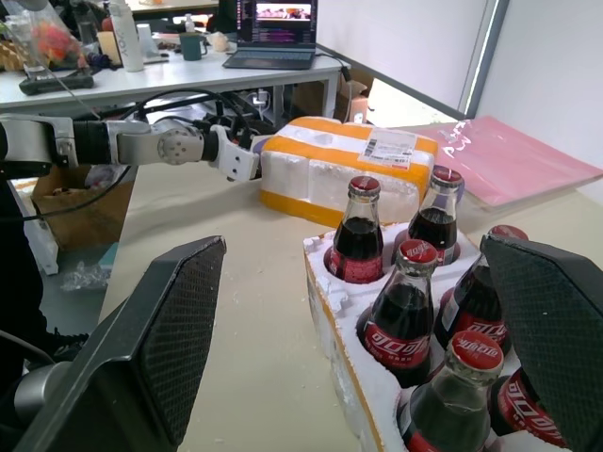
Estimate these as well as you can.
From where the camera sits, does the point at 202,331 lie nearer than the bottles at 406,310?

yes

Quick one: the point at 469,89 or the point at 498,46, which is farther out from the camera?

the point at 469,89

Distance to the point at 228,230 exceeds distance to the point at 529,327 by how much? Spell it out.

four hundred ninety-two millimetres

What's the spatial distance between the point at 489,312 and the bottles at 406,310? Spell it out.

seventy-four millimetres

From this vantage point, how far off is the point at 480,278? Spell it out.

two hundred eighty-seven millimetres

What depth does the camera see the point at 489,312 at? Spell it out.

two hundred eighty-eight millimetres

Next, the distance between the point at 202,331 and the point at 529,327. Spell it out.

seventy-one millimetres

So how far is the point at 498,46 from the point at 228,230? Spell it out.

eight hundred twenty-nine millimetres

